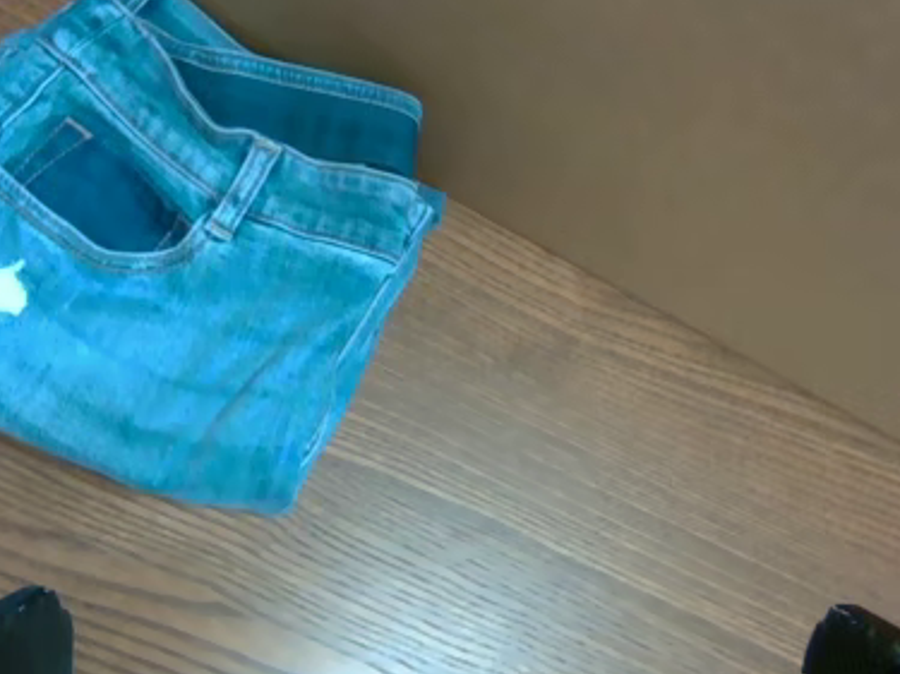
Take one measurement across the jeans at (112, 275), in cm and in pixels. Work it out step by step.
True span: about 20.6 cm
Edges: (33, 445), (226, 34)
Apparent span = sqrt((226 - 33)^2 + (445 - 34)^2) = 454 px
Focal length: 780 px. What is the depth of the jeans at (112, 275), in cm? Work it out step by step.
Distance = focal length * true span / apparent span = 780 * 20.6 / 454 = 35.4 cm
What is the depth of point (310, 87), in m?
0.364
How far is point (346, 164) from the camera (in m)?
0.365
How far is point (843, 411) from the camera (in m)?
0.504
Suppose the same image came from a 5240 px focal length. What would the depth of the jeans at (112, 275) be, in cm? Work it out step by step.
Distance = focal length * true span / apparent span = 5240 * 20.6 / 454 = 237.8 cm
